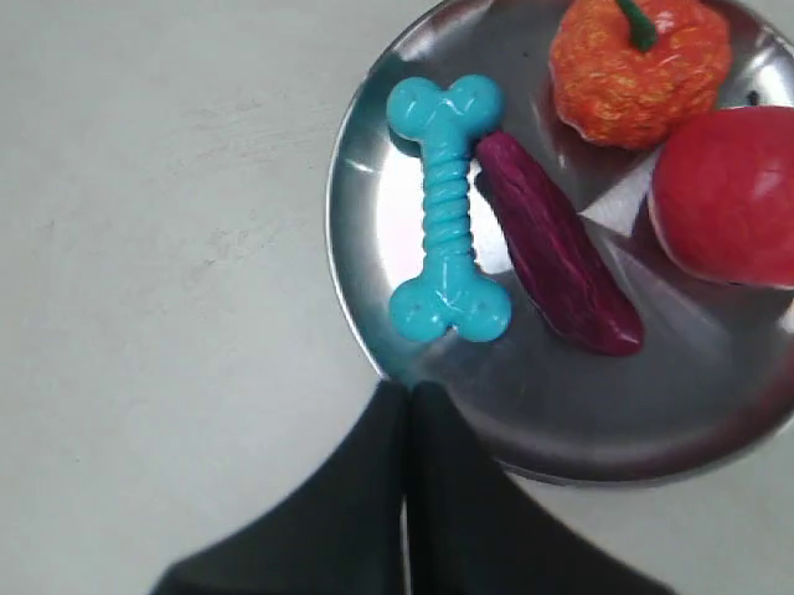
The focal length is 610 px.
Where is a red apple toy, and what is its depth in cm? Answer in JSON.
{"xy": [726, 192], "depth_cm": 24.5}
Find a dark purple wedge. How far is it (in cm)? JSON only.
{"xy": [558, 249], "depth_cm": 28.1}
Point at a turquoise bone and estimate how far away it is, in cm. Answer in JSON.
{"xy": [448, 210], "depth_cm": 29.7}
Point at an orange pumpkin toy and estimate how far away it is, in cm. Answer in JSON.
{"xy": [640, 62], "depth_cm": 27.4}
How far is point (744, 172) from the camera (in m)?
0.242
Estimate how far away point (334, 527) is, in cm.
6.6
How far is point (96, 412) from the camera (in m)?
0.325
